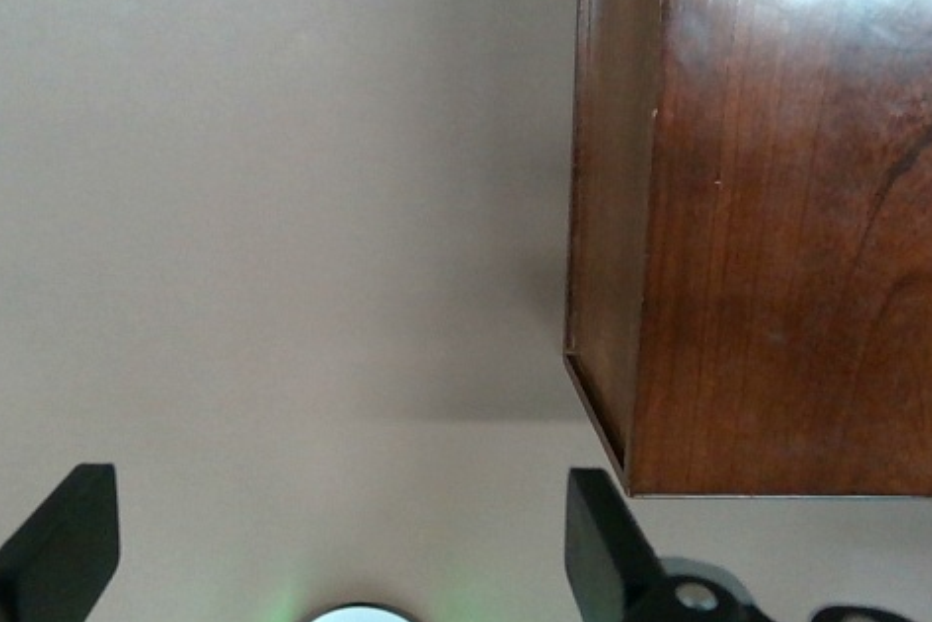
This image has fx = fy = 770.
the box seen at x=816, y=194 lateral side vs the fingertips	right
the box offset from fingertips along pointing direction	257 mm
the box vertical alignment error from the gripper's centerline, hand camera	up: 54 mm
